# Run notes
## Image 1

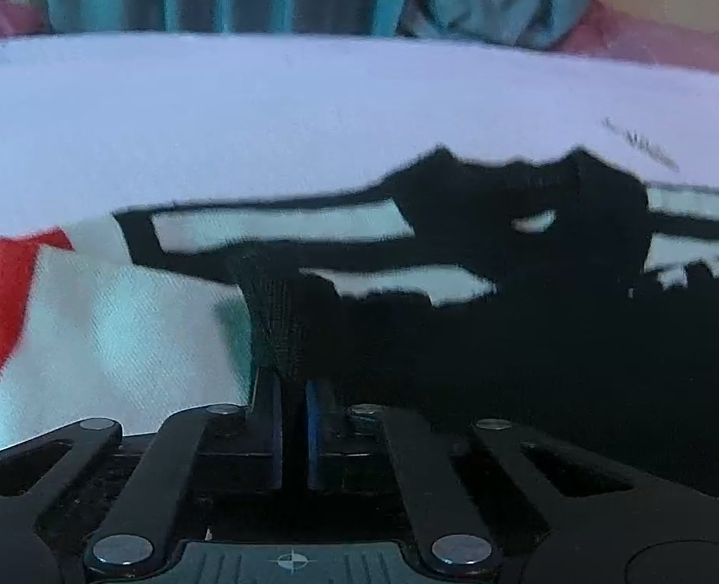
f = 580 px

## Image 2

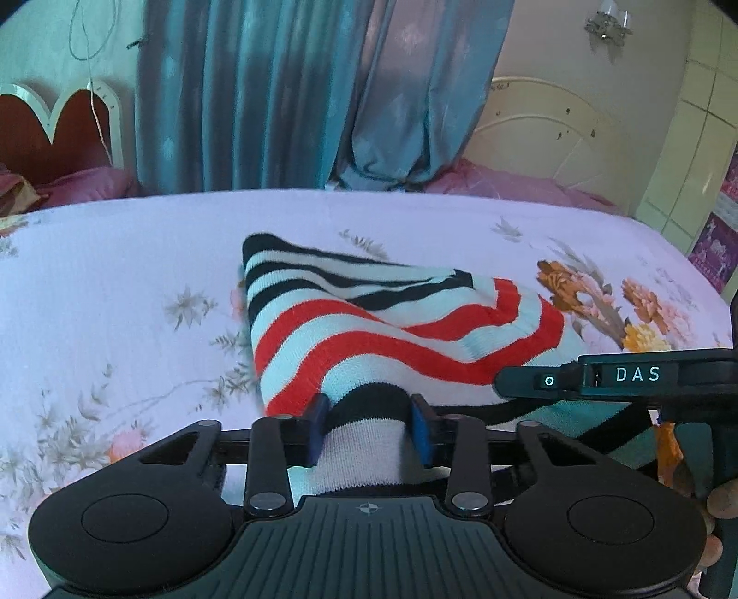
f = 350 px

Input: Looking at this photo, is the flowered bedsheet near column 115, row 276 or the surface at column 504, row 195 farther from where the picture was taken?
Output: the surface at column 504, row 195
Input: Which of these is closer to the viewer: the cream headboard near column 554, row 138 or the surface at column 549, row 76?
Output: the surface at column 549, row 76
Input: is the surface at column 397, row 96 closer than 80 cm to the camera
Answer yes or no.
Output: no
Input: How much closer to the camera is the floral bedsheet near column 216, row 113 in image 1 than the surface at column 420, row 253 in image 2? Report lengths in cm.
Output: 6.7 cm
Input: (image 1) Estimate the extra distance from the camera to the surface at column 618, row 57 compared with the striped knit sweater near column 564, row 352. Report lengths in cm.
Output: 118.0 cm
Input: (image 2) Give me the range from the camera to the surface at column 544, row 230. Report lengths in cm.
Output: 49.0 cm
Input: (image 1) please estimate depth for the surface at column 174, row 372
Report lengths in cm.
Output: 17.5 cm
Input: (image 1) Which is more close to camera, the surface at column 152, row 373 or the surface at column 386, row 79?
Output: the surface at column 152, row 373
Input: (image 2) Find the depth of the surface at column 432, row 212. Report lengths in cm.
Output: 45.5 cm
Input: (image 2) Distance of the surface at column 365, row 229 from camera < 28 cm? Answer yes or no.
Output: no
